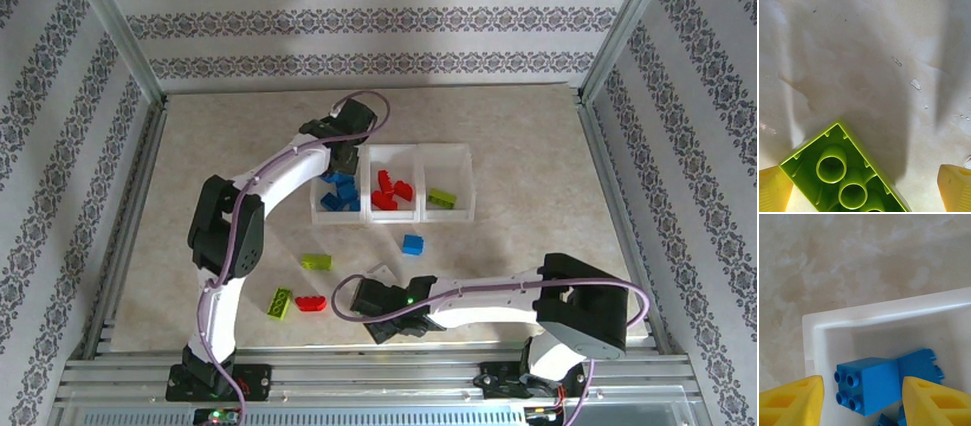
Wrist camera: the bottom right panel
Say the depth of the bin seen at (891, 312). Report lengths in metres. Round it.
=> 0.11
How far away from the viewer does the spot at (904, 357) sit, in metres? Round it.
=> 0.15
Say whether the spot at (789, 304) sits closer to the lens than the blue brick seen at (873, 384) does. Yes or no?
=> no
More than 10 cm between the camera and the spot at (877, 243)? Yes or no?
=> yes
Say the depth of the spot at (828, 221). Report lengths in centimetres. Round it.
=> 22
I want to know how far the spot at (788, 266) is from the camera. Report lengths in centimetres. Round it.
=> 23
